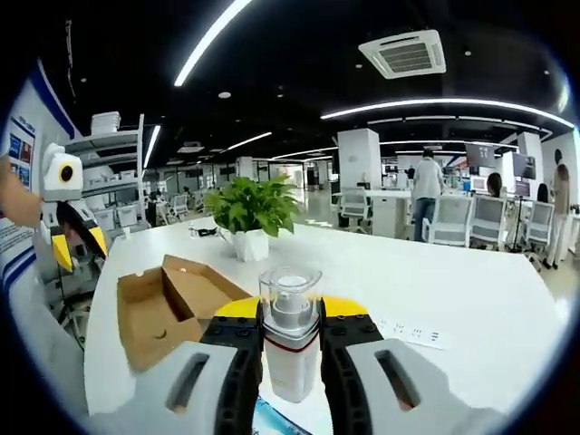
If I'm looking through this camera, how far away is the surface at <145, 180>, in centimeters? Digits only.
475.3
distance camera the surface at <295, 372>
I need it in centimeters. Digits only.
9.0
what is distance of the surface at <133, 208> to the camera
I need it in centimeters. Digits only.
173.4
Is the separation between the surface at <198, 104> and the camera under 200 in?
yes
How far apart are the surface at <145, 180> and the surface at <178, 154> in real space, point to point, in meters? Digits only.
1.426
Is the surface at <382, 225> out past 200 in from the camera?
no
